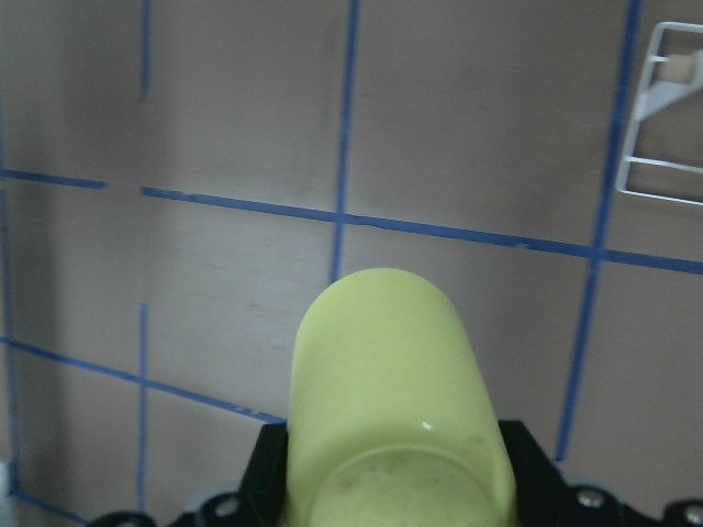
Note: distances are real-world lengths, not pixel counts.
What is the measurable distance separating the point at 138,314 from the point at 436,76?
443 millimetres

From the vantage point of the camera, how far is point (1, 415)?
2.470 ft

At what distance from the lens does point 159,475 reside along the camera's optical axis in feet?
2.154

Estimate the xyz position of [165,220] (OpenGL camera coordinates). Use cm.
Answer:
(-21.8, 5.0, -59.2)

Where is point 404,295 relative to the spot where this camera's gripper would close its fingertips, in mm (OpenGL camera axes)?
(5, 47, -5)

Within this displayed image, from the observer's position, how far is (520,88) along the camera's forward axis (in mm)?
438

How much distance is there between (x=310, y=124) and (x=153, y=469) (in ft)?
1.582

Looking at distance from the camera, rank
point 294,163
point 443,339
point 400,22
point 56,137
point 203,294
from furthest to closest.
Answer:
point 56,137 > point 203,294 > point 294,163 > point 400,22 > point 443,339

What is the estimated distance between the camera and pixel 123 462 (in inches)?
26.61

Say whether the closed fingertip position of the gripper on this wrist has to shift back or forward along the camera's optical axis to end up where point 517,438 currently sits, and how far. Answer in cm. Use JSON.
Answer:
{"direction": "back", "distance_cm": 2.0}

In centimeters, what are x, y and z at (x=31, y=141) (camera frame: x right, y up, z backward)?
(-41.0, 15.6, -64.6)

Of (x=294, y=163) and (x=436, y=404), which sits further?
(x=294, y=163)

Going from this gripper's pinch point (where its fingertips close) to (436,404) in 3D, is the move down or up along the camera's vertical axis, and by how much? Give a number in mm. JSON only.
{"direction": "up", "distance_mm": 25}

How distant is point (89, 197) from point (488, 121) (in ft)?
1.570

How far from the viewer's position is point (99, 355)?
66.1cm

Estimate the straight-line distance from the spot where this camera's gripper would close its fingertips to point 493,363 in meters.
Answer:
0.346

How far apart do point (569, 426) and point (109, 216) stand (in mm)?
557

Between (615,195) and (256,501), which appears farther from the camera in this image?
(615,195)

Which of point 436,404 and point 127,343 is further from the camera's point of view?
point 127,343

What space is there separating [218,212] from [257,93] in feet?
0.442

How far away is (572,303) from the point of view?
450 mm

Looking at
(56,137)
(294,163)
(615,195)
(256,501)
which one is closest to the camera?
(256,501)

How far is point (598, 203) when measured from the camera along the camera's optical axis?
0.431 m

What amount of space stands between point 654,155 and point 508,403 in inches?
9.86

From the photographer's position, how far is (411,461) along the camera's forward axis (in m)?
0.112

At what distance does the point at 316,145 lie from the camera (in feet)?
1.681

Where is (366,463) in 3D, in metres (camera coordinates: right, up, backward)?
(0.003, -0.044, -0.113)
